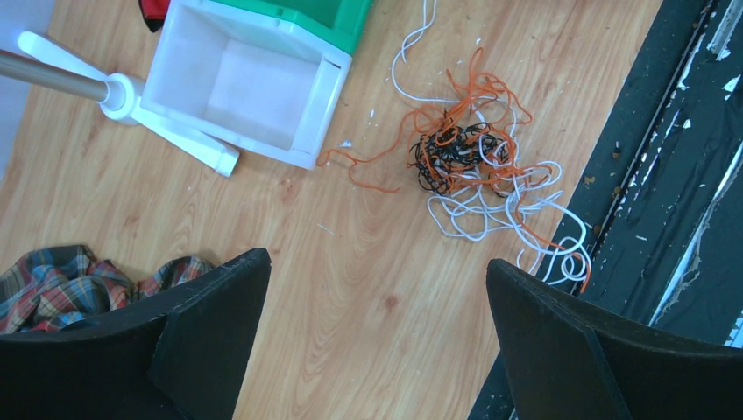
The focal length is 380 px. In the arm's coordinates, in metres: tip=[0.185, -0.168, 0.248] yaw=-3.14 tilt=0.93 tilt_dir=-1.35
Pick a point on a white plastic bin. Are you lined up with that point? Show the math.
White plastic bin: pixel (246, 80)
Where the gripper would land, going straight down: (446, 240)
Error right in the picture ≈ -0.229 m
Error up in the picture ≈ 0.176 m
Picture right, in the arm's axes = (cos(yaw), sin(yaw)) = (cos(-3.14), sin(-3.14)) = (-1.000, -0.002)
Picture up, in the arm's axes = (-sin(yaw), cos(yaw)) = (0.002, -1.000)
Move = error right · picture right + error up · picture up = -0.229 · (-1.000, -0.002) + 0.176 · (0.002, -1.000) = (0.229, -0.176) m
New position = tip + move = (0.185, -0.168) + (0.229, -0.176) = (0.414, -0.344) m
Distance to move = √(0.229² + (-0.176)²) = 0.289 m
Lined up (within 0.02 m)? 0.289 ≥ 0.02, so no
